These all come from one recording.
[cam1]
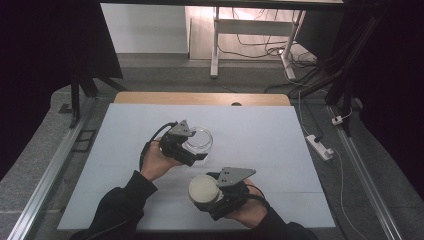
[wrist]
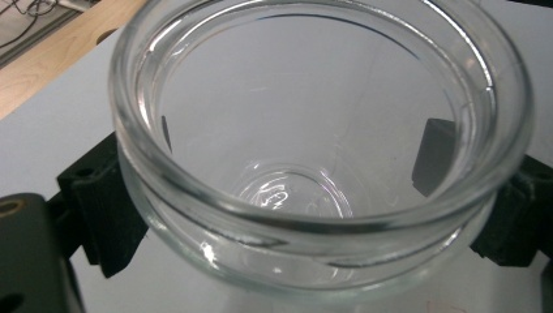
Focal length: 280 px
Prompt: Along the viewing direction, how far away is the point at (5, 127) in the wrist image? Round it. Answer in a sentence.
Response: The camera is 26cm from the point at (5, 127) in the wrist image.

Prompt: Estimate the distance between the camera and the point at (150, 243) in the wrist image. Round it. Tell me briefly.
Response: It's 20cm away.

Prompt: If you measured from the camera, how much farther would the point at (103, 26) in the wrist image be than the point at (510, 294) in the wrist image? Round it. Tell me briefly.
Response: Estimated 19cm.

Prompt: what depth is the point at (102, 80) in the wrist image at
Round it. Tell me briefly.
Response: Depth: 29cm.

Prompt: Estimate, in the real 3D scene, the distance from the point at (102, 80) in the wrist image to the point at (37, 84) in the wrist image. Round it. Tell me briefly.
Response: Around 9cm, point to point.

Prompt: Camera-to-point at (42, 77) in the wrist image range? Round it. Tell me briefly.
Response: Roughly 32cm.

